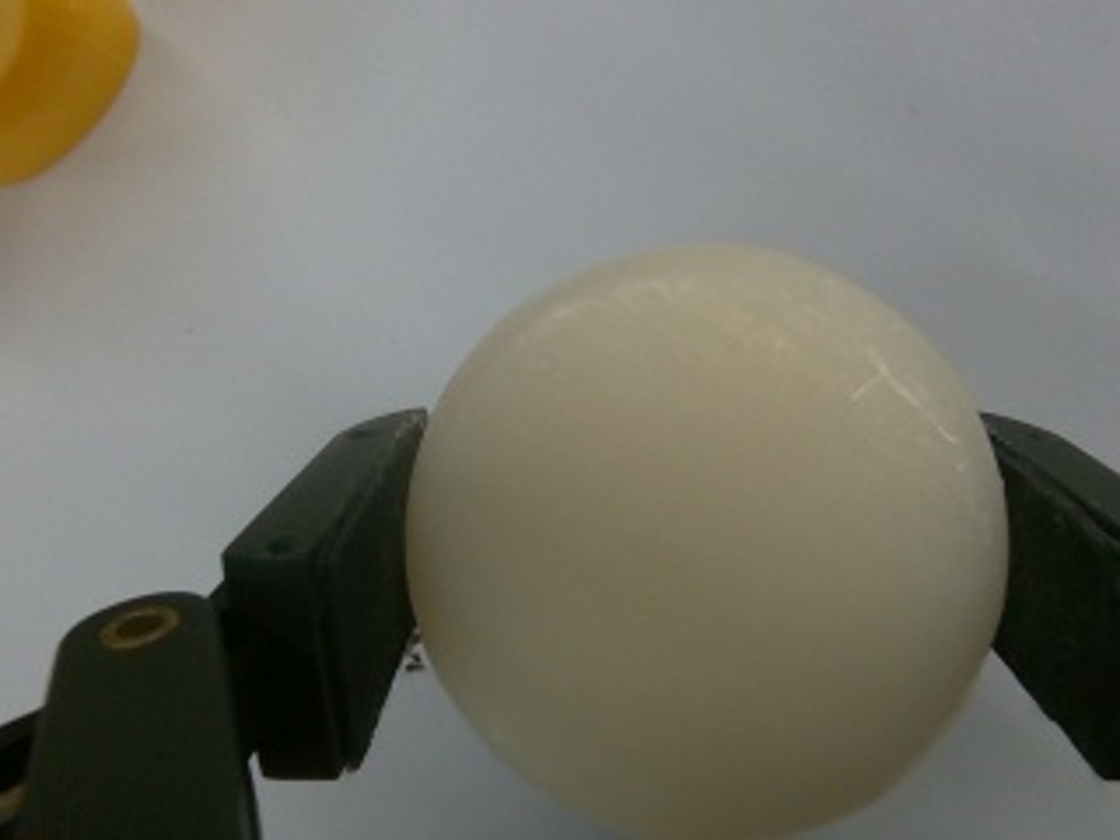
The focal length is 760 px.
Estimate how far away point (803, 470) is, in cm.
6.6
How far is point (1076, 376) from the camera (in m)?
0.13
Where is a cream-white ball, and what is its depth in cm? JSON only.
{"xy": [708, 509], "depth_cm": 6.7}
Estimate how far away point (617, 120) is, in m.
0.14
